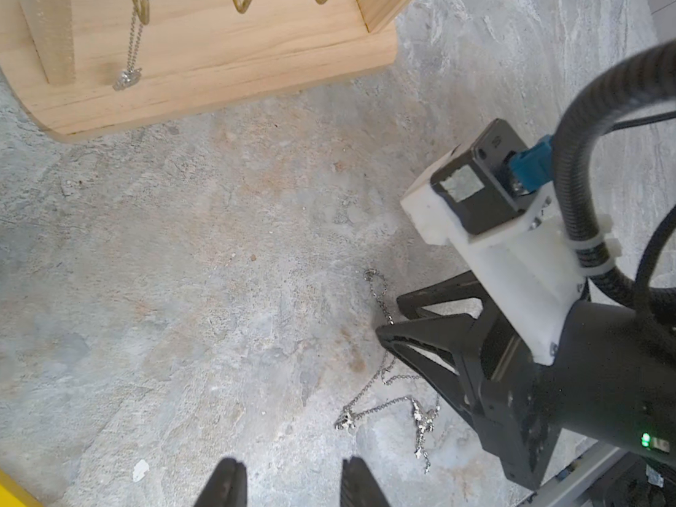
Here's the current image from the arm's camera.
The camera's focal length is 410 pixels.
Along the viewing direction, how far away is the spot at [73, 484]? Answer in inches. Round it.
approx. 7 inches

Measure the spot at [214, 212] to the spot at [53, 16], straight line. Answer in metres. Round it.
approx. 0.11 metres

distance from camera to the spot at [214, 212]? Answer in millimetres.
approx. 227 millimetres

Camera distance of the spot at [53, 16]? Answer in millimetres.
approx. 141 millimetres

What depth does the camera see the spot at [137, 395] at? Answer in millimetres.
approx. 197 millimetres

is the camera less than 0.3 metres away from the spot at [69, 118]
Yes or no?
yes

